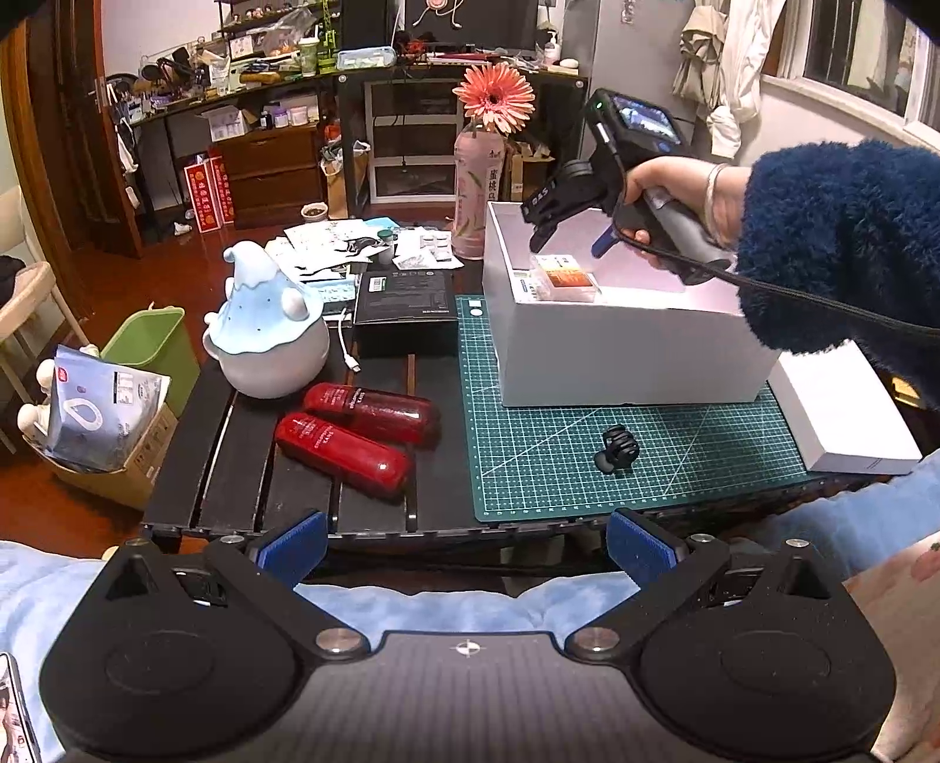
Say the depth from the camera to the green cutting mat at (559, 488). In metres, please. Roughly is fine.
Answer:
0.34m.
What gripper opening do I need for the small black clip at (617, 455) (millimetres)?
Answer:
41mm.
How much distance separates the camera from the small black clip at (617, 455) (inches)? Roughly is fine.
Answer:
13in.
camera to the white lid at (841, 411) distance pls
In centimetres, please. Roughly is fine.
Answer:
41cm.
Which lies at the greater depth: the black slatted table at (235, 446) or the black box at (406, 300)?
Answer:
The black box.
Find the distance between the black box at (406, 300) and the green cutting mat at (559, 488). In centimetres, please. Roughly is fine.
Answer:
24cm.
